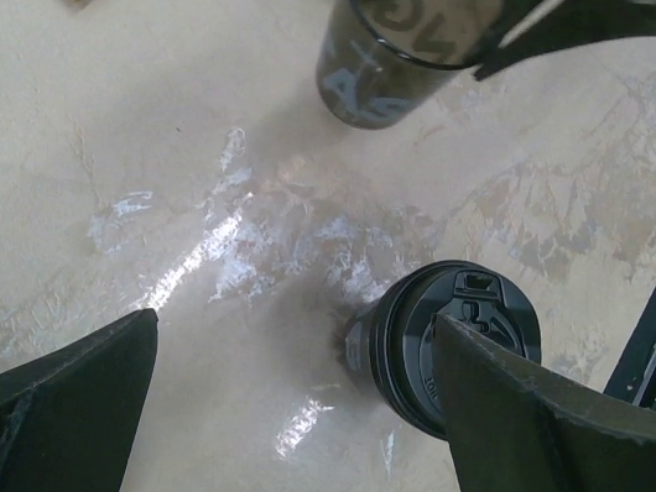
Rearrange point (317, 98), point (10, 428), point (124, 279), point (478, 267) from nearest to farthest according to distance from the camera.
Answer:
point (10, 428)
point (478, 267)
point (124, 279)
point (317, 98)

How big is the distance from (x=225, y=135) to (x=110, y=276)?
11.7 cm

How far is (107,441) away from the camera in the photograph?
11.1 cm

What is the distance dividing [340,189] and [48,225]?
0.609ft

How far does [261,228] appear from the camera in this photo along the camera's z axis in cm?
31.7

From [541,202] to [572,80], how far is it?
0.422 ft

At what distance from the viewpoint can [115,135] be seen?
29.9 centimetres

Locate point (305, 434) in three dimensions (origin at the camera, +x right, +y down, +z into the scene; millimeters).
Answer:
(-14, 117, 298)

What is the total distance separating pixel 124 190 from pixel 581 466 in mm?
286

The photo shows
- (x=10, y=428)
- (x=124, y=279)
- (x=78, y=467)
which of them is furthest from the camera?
(x=124, y=279)

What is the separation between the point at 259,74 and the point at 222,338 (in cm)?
18.4

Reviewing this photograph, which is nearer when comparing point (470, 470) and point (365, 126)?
point (470, 470)

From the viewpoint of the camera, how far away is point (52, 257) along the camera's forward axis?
10.79 inches

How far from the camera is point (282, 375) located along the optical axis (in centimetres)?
30.1

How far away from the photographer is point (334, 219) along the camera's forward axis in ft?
1.10

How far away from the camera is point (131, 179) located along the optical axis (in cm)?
29.7

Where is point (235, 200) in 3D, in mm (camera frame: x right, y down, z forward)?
(-60, -30, 315)

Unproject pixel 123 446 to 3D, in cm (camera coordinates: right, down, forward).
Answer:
(-5.2, 5.1, 12.1)

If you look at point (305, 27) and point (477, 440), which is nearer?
point (477, 440)

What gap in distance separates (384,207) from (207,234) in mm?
126

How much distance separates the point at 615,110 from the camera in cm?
44.4

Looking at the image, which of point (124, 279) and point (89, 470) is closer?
point (89, 470)

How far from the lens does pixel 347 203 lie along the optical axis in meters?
0.34
